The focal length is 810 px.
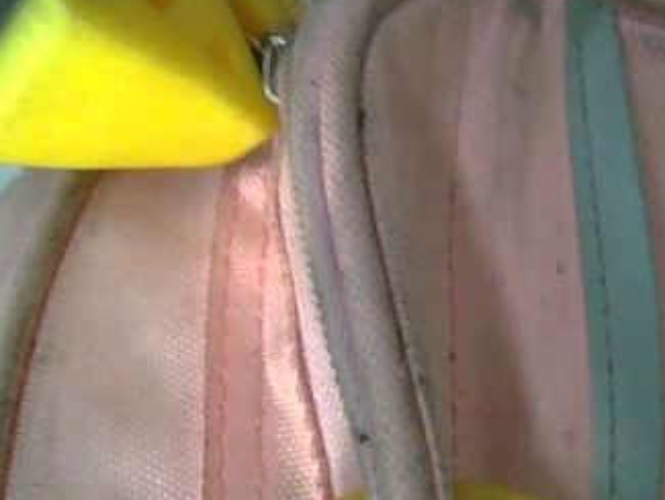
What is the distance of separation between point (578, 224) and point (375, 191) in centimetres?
3.9

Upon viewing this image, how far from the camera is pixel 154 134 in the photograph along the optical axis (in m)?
0.109

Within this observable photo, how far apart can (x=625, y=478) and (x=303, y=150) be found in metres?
0.058

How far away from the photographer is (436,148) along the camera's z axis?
0.110 metres

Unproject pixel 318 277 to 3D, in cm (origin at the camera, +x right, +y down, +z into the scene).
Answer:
(-0.1, 0.3, 8.7)

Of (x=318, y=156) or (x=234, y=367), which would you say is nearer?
(x=318, y=156)

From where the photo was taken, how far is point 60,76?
9.4 centimetres

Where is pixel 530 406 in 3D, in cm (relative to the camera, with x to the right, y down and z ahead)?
(2.6, 2.0, 10.3)

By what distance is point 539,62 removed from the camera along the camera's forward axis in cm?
12.2

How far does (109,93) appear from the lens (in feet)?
0.323

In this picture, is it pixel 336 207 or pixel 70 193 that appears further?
pixel 70 193

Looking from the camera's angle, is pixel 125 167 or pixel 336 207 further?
pixel 125 167

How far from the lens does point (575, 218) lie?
0.114 m

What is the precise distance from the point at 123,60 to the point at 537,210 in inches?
2.30

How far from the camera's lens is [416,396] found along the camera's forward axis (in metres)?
0.077

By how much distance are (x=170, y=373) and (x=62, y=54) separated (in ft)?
0.145

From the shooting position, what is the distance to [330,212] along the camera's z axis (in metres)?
0.086

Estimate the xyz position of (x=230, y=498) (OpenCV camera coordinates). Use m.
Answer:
(-0.013, 0.031, 0.105)

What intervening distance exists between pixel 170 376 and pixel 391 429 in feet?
0.148

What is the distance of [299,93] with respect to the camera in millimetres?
96
